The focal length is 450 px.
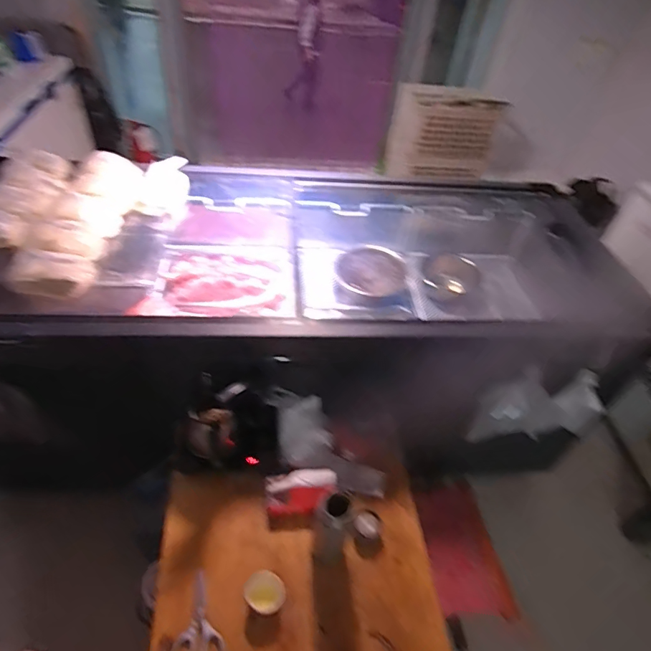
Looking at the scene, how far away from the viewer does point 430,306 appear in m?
1.790

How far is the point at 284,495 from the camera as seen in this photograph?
3.463ft

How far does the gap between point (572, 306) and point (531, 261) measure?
0.236m

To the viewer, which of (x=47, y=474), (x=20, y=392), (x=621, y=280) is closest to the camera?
(x=20, y=392)

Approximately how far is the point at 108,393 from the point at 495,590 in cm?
110.9

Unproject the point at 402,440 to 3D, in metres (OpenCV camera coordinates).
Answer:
(0.230, 0.344, 1.348)

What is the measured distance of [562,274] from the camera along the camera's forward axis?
177.2cm

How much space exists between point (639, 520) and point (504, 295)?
999 mm

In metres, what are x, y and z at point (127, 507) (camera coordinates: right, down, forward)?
(-0.558, 0.514, 1.270)

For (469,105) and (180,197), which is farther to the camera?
(469,105)

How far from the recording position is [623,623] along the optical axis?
1.635 meters

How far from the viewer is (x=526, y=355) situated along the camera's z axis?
1224mm

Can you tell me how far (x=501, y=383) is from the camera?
1264 mm

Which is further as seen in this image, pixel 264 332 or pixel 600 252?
pixel 600 252

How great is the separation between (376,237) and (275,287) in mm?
483

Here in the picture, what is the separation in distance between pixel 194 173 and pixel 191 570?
3.957 ft

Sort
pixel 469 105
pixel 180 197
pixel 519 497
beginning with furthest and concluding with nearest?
pixel 469 105 → pixel 519 497 → pixel 180 197

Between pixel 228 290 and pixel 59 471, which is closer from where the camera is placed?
pixel 59 471

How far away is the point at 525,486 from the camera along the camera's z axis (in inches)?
79.04

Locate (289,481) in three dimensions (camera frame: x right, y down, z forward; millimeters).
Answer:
(-85, 368, 1065)

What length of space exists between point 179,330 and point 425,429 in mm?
758

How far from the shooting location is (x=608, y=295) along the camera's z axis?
171.5 centimetres

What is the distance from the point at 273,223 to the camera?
162.0cm
